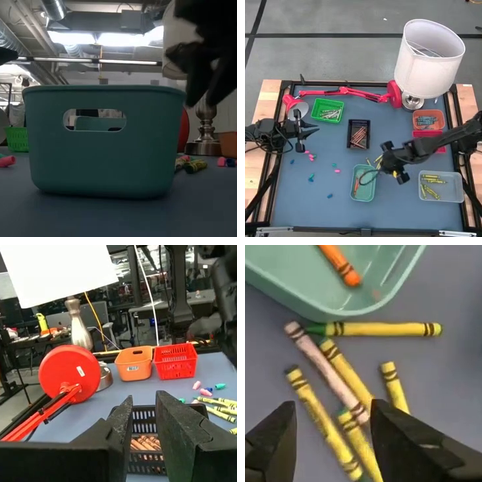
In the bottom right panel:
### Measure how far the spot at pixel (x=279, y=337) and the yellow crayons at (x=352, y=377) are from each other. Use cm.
Straight line: 5cm.

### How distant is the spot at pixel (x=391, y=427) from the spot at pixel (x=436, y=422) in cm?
My estimate is 12cm.

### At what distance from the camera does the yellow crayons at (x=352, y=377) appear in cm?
Close to 18cm.

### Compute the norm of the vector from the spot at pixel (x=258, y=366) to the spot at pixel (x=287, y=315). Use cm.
Looks like 4cm.

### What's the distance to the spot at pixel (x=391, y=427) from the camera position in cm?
Approximately 9cm.

